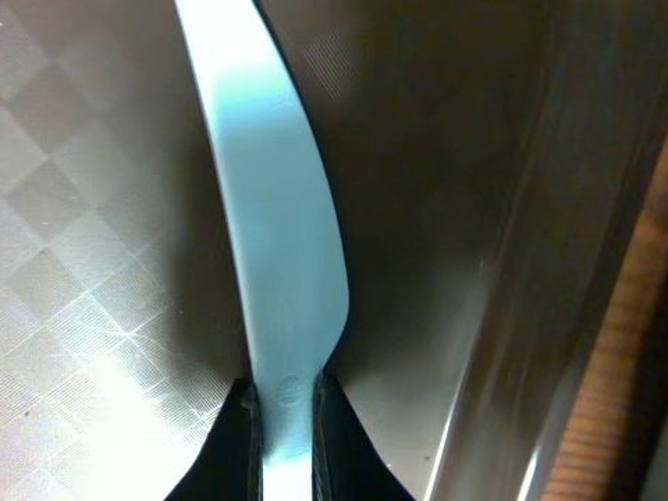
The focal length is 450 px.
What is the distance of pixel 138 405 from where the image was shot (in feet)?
0.31

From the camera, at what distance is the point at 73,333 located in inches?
3.53

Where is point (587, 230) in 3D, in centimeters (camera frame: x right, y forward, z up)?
(5.2, 9.9, 0.4)

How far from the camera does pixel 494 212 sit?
9.5cm

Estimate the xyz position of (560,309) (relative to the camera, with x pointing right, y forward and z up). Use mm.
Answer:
(48, 102, -13)

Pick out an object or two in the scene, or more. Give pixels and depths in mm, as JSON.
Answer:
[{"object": "pale blue spoon", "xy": [273, 209], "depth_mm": 88}]

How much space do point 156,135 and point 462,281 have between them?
0.07m

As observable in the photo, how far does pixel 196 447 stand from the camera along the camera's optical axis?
99 millimetres

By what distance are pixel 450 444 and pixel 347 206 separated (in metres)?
0.06

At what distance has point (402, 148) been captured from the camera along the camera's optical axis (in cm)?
9.0

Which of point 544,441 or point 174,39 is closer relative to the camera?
point 174,39

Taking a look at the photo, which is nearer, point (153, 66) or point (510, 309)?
point (153, 66)

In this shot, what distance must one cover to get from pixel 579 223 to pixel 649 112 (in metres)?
0.03

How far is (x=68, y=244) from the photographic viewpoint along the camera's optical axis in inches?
3.37

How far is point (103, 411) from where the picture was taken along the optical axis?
9.5 cm

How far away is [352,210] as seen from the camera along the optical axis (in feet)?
0.30

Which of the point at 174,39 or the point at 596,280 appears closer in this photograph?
the point at 174,39

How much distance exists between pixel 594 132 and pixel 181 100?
8.1 centimetres
